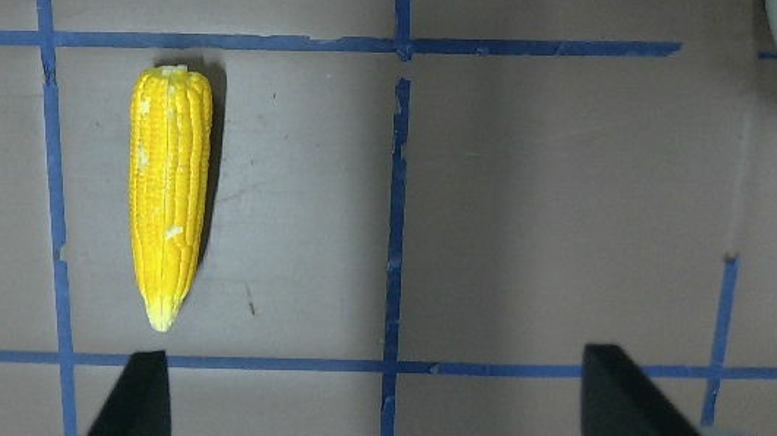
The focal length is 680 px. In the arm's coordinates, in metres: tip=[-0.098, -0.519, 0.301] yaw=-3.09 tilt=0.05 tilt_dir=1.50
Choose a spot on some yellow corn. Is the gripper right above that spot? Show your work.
Yellow corn: at (170, 190)
Where the gripper would land: (341, 131)
Error right in the picture ≈ -0.109 m
Error up in the picture ≈ -0.028 m
Picture right, in the arm's axes = (cos(yaw), sin(yaw)) = (cos(-3.09), sin(-3.09)) = (-0.999, -0.052)
Picture up, in the arm's axes = (-sin(yaw), cos(yaw)) = (0.052, -0.999)
Move = error right × picture right + error up × picture up = -0.109 × (-0.999, -0.052) + (-0.028) × (0.052, -0.999) = (0.107, 0.034) m
Goal = tip + move = (-0.098, -0.519) + (0.107, 0.034) = (0.009, -0.485) m
Distance to move = √(0.107² + 0.034²) = 0.112 m
Lined up (within 0.02 m)? 0.112 ≥ 0.02, so no
